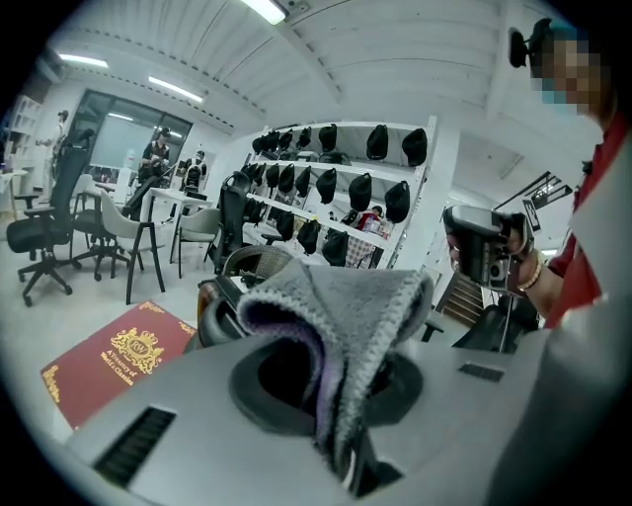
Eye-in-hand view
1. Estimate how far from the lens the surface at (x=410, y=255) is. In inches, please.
Roughly 45.8 inches
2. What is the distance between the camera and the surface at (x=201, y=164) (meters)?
Roughly 2.320 meters
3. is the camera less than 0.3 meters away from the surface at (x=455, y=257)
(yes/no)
Yes
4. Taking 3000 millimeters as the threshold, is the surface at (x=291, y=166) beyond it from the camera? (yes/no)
No
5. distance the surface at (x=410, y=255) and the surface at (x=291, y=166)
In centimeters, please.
Roughly 131.9 centimeters
